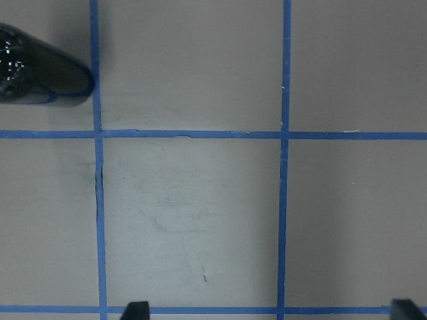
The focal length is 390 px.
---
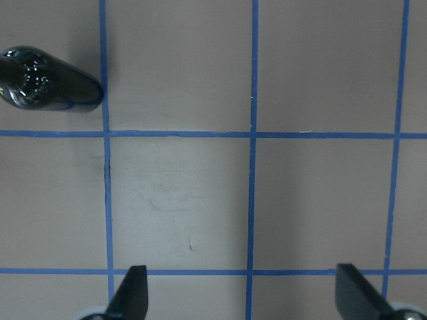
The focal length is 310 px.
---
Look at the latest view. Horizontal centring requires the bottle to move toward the right.
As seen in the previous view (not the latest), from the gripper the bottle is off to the left.
